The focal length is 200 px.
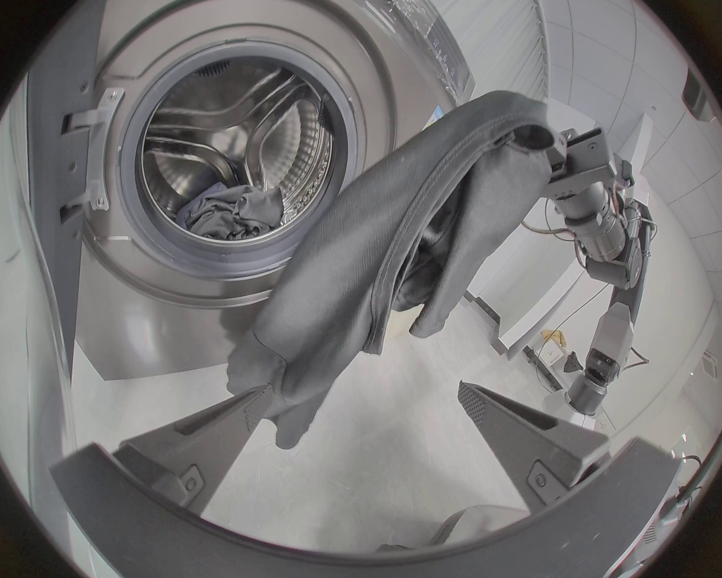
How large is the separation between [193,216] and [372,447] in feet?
2.32

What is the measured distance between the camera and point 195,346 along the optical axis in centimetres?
32.5

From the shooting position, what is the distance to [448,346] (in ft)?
3.78

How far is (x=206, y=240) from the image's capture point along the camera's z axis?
28.8cm

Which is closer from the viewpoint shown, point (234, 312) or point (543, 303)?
point (234, 312)

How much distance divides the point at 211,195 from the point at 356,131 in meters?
0.29

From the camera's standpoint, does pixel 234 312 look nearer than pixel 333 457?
Yes

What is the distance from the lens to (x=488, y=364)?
1.26 m

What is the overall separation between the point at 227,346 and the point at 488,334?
2116 mm

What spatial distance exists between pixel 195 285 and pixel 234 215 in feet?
0.48

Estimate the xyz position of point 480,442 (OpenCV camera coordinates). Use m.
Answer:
(0.518, 0.673, 0.646)

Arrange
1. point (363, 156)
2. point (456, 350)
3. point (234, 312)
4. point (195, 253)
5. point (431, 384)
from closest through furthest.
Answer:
point (195, 253) < point (363, 156) < point (234, 312) < point (431, 384) < point (456, 350)

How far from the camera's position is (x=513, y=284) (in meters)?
2.05

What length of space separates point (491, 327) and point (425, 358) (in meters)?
1.56

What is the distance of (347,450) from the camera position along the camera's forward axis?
0.43 meters

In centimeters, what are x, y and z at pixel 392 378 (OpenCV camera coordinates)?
(11.9, 34.7, 72.0)

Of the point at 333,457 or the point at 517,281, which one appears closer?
the point at 333,457

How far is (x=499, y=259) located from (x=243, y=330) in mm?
2544

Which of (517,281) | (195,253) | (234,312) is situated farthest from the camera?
(517,281)

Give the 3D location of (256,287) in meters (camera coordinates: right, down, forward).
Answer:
(-0.193, -0.002, 0.342)

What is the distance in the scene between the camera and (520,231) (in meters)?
1.82

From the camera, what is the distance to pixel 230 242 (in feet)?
1.06

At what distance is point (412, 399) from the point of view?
2.238 feet
